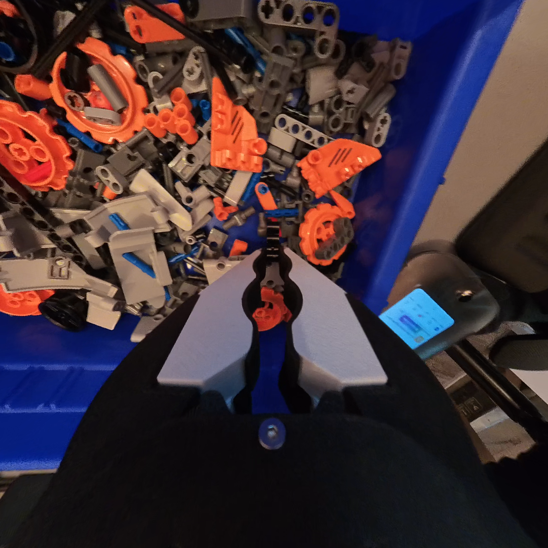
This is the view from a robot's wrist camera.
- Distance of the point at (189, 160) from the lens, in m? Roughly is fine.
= 0.13
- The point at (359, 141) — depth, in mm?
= 134
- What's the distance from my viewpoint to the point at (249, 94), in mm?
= 112
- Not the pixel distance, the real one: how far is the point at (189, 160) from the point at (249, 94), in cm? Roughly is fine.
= 5
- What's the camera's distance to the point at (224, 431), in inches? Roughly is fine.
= 2
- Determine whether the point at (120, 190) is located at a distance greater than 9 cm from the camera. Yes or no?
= yes
